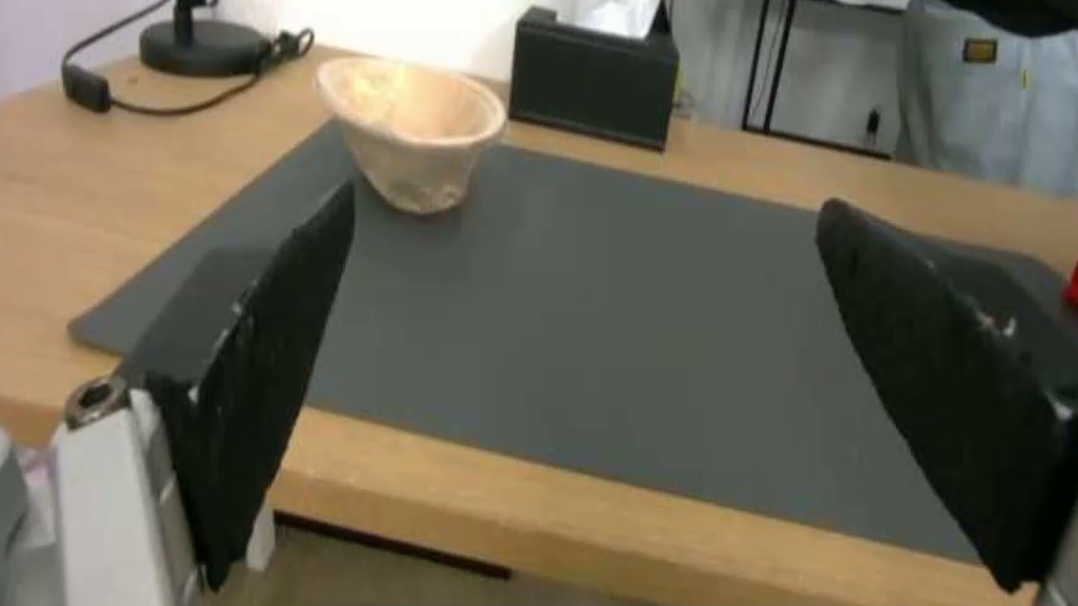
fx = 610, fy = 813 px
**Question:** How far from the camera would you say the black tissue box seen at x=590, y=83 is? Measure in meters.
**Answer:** 0.737 m.

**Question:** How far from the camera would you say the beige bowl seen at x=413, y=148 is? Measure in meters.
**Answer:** 0.445 m.

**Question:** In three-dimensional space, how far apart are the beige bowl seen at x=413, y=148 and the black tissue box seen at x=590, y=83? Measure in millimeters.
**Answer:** 342 mm.

